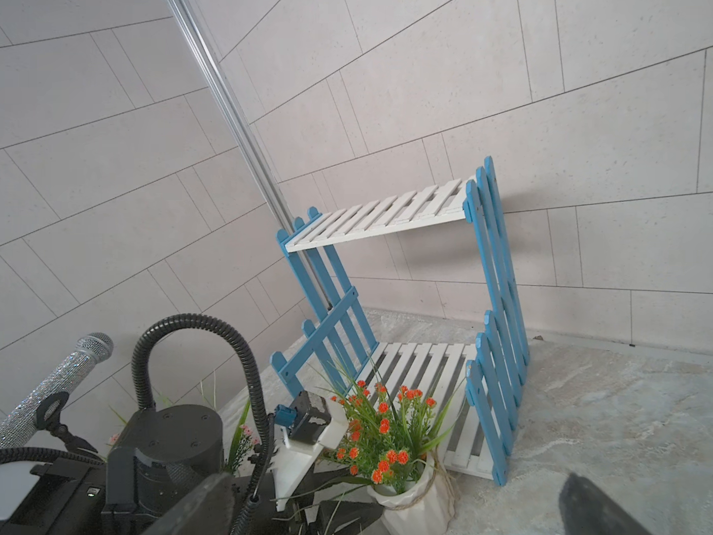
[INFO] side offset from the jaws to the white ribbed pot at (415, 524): right 1.9 centimeters
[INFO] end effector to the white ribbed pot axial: 16.1 centimeters
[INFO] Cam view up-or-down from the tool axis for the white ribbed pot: down
